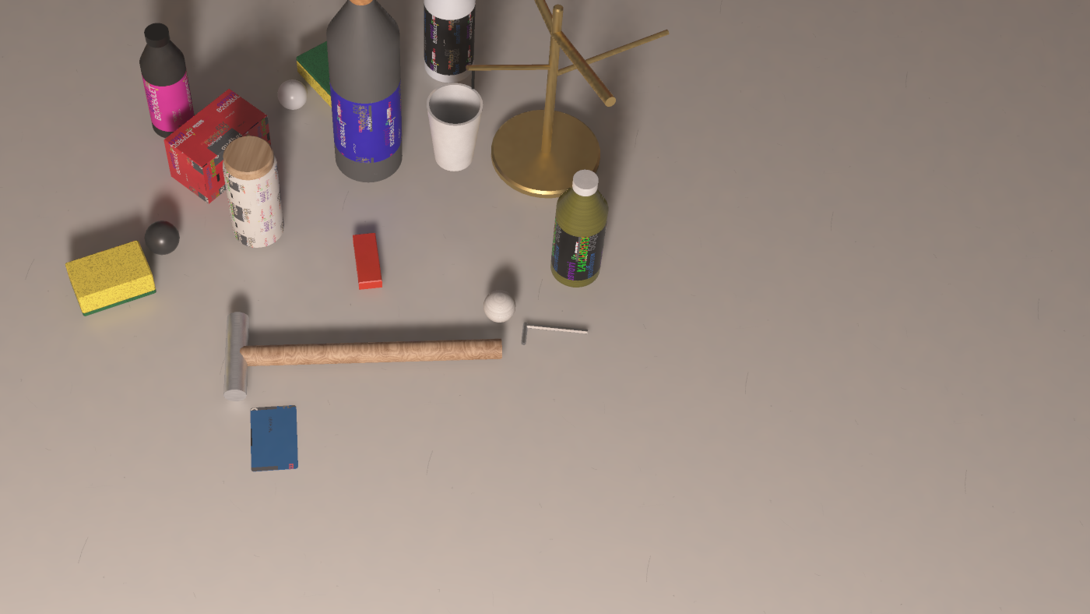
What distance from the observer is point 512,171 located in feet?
7.301

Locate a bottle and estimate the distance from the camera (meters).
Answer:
(165, 81), 2.150 meters

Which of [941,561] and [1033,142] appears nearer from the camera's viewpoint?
[941,561]

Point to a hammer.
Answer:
(336, 353)

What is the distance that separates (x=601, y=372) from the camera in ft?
6.804

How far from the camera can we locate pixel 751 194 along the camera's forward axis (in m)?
2.243

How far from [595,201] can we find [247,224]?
43.5 cm

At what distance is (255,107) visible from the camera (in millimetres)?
2182

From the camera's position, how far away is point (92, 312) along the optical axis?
207.6cm

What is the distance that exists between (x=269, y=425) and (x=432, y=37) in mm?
585

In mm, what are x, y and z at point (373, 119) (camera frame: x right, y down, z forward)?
(-213, -233, 2118)

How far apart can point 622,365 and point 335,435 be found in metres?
0.358

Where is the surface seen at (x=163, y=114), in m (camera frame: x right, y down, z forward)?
(-0.493, -0.249, 2.201)

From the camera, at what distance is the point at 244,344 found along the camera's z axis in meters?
2.043

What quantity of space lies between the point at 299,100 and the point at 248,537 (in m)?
0.629

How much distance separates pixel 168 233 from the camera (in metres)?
2.107

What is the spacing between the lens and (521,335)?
2.098 meters

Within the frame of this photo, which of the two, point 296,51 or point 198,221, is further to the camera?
point 296,51
